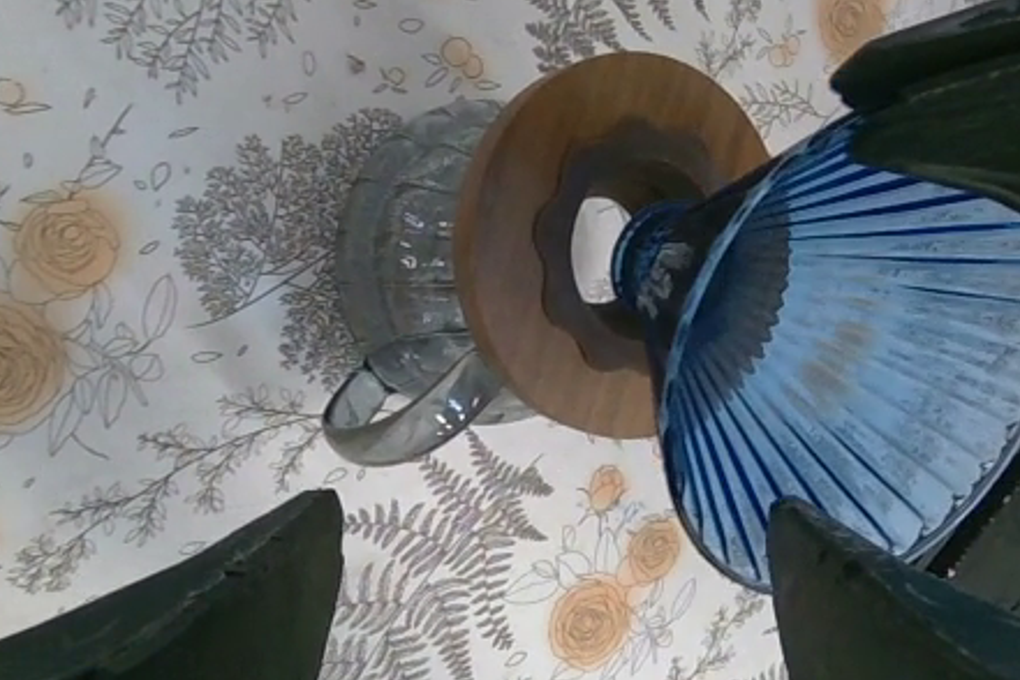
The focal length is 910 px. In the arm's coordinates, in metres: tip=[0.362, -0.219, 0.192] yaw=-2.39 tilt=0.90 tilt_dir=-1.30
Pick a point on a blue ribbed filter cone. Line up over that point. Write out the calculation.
Blue ribbed filter cone: pixel (859, 324)
Going straight down, the gripper lands at: (334, 424)
Gap right in the picture ≈ 0.080 m
Gap up in the picture ≈ 0.031 m
Picture right, in the arm's axes = (cos(yaw), sin(yaw)) = (cos(-2.39), sin(-2.39)) = (-0.731, -0.683)
Picture up, in the arm's axes = (-sin(yaw), cos(yaw)) = (0.683, -0.731)
Move = gap right · picture right + gap up · picture up = 0.080 · (-0.731, -0.683) + 0.031 · (0.683, -0.731) = (-0.037, -0.077) m
Goal = tip + move = (0.362, -0.219) + (-0.037, -0.077) = (0.325, -0.296) m
Length of the move = √((-0.037)² + (-0.077)²) = 0.085 m
Lined up before moving (within 0.02 m)? 0.085 ≥ 0.02, so no
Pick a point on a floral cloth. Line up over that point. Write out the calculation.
Floral cloth: pixel (119, 58)
Going straight down, the gripper lands at: (334, 424)
Gap right in the picture ≈ -0.048 m
Gap up in the picture ≈ 0.105 m
Picture right, in the arm's axes = (cos(yaw), sin(yaw)) = (cos(-2.39), sin(-2.39)) = (-0.731, -0.683)
Picture up, in the arm's axes = (-sin(yaw), cos(yaw)) = (0.683, -0.731)
Move = gap right · picture right + gap up · picture up = -0.048 · (-0.731, -0.683) + 0.105 · (0.683, -0.731) = (0.107, -0.044) m
Goal = tip + move = (0.362, -0.219) + (0.107, -0.044) = (0.469, -0.263) m
Length of the move = √(0.107² + (-0.044)²) = 0.116 m
Lined up before moving (within 0.02 m)? 0.116 ≥ 0.02, so no
